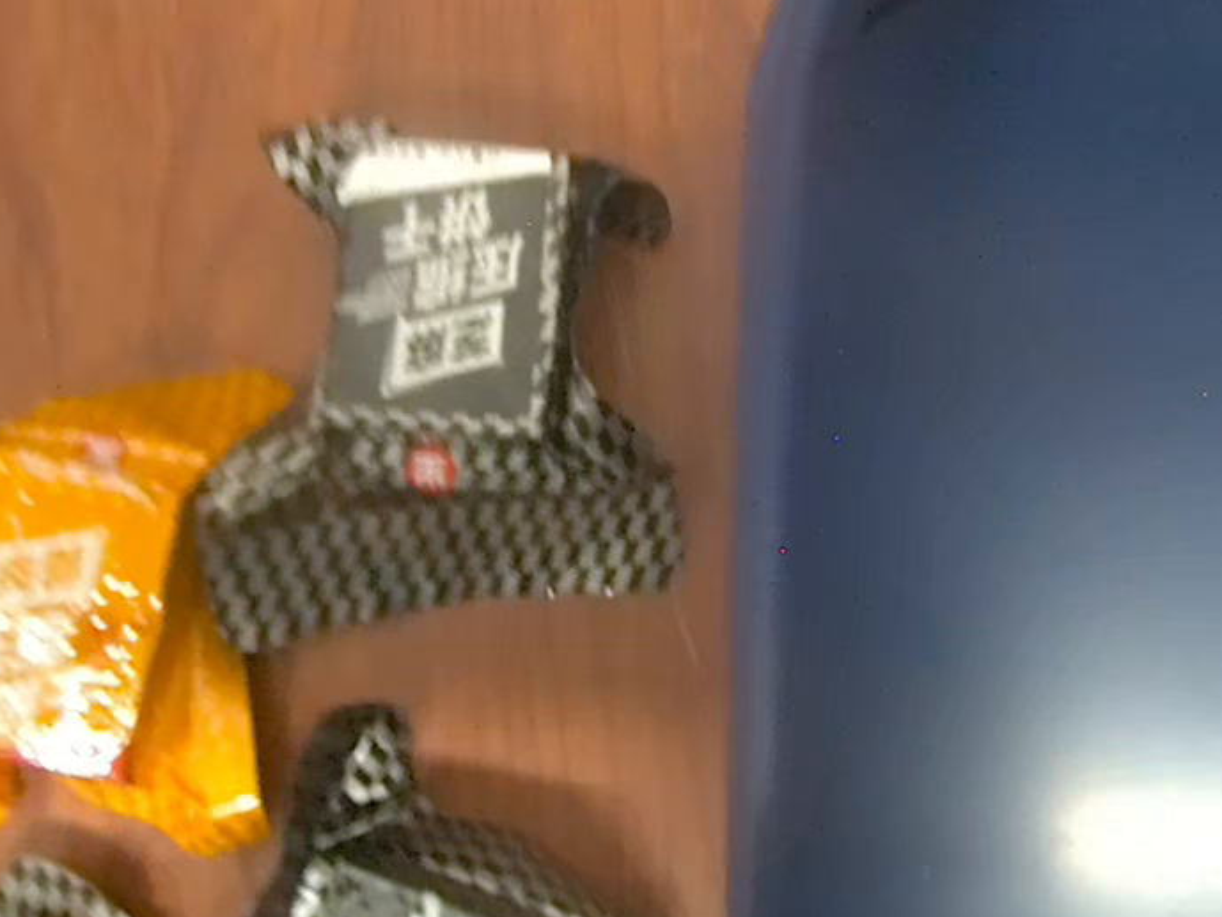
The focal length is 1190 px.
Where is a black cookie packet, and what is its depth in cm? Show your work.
Location: (453, 476)
Edge pixels: (423, 141), (443, 603)
Size in the image = sqrt((443 - 423)^2 + (603 - 141)^2) = 462 px
Actual size: about 6.7 cm
Depth = focal length * actual size / size in the image = 1190 * 6.7 / 462 = 17.3 cm
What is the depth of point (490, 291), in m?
0.172
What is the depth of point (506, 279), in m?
0.173
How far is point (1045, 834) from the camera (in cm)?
14.9
